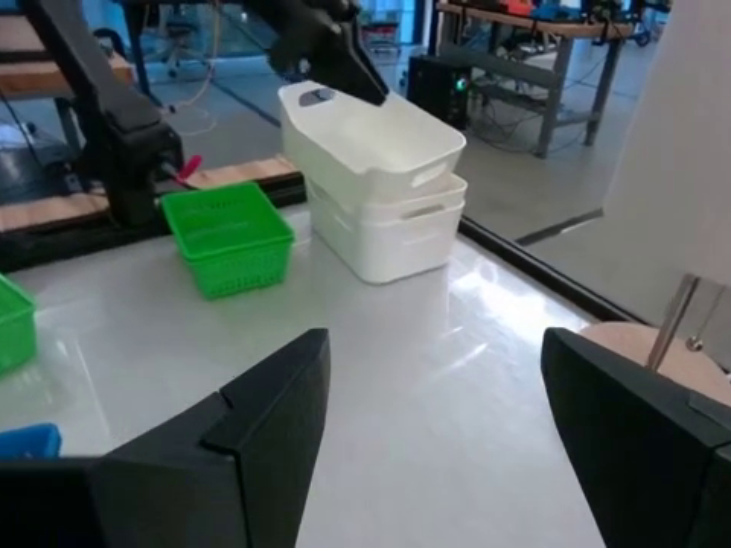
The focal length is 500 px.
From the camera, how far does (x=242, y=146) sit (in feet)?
10.264

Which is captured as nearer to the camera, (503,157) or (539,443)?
(539,443)

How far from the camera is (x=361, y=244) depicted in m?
0.559

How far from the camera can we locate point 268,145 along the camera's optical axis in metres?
3.137

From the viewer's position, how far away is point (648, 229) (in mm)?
312

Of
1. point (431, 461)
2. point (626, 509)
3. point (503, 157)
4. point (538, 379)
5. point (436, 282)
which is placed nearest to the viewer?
point (626, 509)

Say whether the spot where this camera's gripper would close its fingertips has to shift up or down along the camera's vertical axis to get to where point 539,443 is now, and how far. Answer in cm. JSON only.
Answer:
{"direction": "down", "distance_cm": 12.0}

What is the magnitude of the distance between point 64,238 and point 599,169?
3.173 m

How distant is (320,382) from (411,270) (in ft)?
1.642

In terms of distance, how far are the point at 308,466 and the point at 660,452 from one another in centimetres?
5.7

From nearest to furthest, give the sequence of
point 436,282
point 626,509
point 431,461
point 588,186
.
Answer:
point 626,509 < point 431,461 < point 436,282 < point 588,186

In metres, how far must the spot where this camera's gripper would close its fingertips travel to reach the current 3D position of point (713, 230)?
0.258

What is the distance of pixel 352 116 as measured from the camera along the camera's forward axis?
0.656 meters

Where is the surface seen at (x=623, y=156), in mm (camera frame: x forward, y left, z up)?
(330, -179, 82)

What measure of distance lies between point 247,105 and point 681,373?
392.0cm

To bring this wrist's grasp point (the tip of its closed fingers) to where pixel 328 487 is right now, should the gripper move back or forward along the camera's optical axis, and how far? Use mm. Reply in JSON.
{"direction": "forward", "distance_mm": 254}

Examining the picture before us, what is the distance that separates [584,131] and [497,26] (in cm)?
102.8

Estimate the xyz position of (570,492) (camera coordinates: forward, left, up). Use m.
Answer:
(0.358, -0.153, -0.163)

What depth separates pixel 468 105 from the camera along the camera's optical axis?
3.683m

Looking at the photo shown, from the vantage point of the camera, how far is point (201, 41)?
4650 mm

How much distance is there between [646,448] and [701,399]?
11 millimetres

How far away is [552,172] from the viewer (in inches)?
118.20

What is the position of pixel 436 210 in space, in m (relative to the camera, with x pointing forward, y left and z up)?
(0.553, -0.080, 0.071)

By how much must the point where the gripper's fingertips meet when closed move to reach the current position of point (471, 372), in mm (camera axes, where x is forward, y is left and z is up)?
(357, -81, -74)

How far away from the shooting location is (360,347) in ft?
1.610

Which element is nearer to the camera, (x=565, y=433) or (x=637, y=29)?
(x=565, y=433)

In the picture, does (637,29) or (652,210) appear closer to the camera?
(652,210)
